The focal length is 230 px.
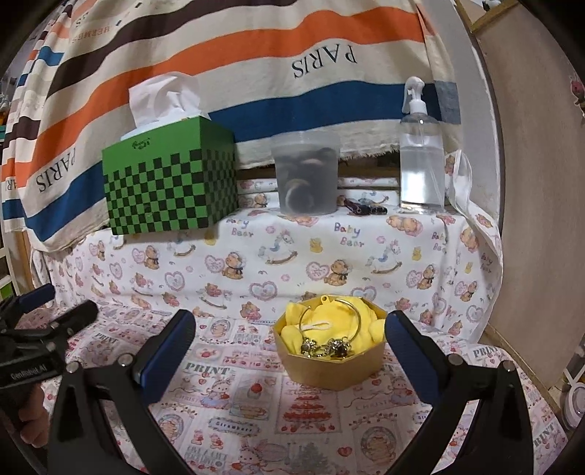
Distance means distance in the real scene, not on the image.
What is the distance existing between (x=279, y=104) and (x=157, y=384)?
370mm

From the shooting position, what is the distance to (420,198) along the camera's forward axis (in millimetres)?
288

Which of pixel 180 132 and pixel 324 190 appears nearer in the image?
pixel 180 132

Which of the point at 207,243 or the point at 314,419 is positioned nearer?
the point at 314,419

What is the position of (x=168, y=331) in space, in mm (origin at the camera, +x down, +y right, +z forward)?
(36, -52, 79)

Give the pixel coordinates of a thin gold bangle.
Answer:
[360,322]

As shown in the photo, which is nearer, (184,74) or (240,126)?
(184,74)

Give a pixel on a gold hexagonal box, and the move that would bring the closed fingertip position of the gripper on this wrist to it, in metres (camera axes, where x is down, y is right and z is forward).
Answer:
(329,369), offset (0.070, 0.032, 0.042)

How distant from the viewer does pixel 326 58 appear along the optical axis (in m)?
0.237

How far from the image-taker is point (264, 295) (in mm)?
287

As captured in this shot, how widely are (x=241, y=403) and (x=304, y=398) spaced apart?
0.057m

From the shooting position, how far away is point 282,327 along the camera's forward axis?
0.240 m

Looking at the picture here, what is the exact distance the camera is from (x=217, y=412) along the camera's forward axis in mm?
152

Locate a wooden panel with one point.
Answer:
[530, 183]

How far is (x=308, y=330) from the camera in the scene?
237 millimetres

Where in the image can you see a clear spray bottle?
(421, 154)

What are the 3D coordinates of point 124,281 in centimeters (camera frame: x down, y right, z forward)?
(5.9, -28.1, 30.0)

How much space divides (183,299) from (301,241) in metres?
0.197

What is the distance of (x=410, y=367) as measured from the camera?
0.241 ft

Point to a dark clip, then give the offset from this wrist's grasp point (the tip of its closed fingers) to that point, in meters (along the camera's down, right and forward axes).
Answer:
[366,208], offset (-0.084, 0.093, 0.139)

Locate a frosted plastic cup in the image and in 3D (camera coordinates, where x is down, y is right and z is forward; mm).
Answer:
(305,172), at (-89, 18, 257)

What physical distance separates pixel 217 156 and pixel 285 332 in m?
0.229

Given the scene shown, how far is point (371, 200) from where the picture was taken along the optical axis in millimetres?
340
